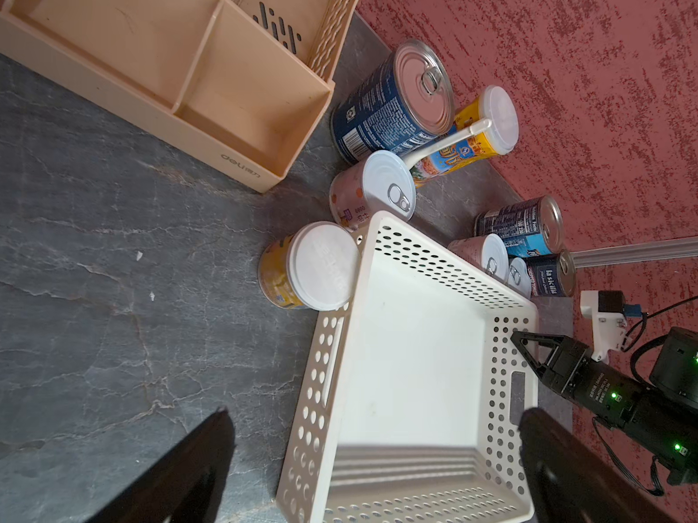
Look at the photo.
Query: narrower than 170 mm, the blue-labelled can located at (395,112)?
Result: yes
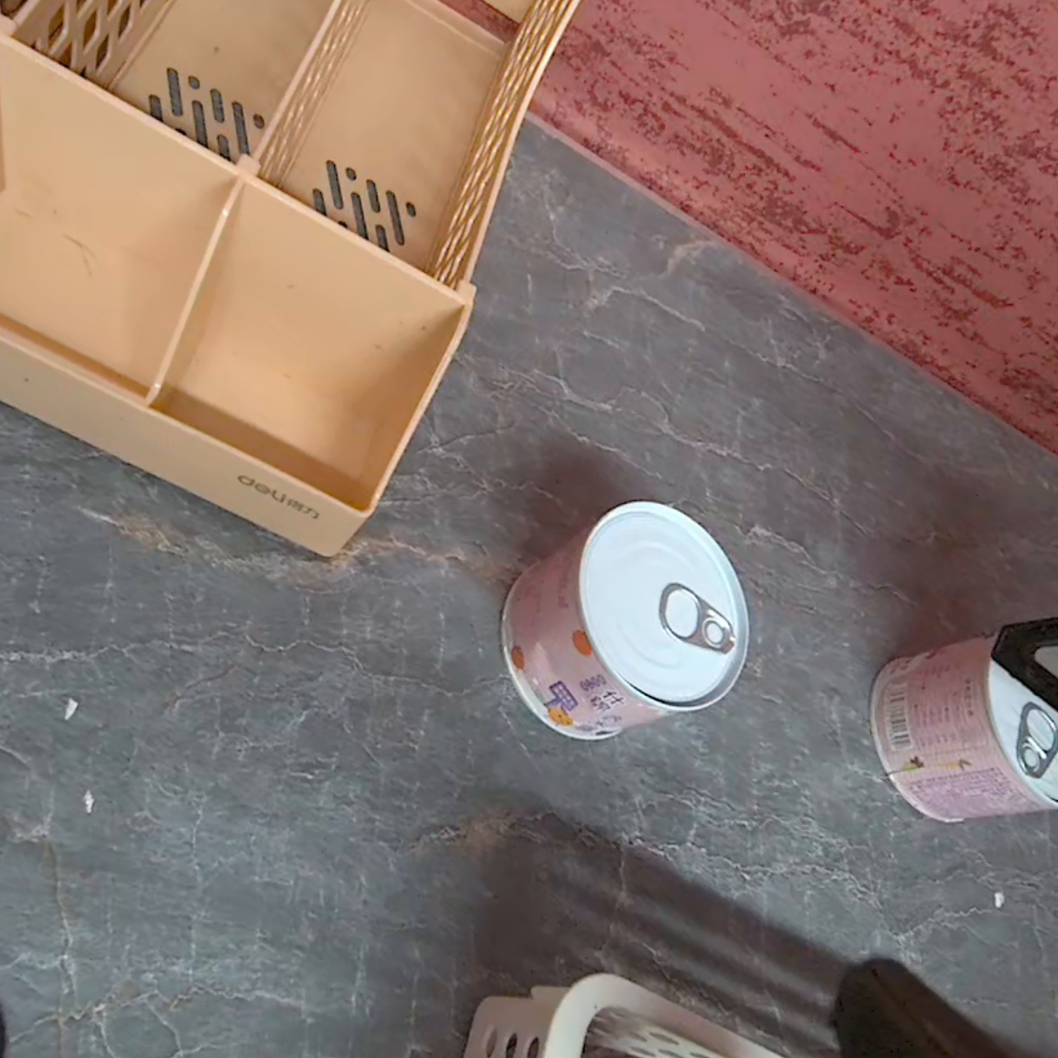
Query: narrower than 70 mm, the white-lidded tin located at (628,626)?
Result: no
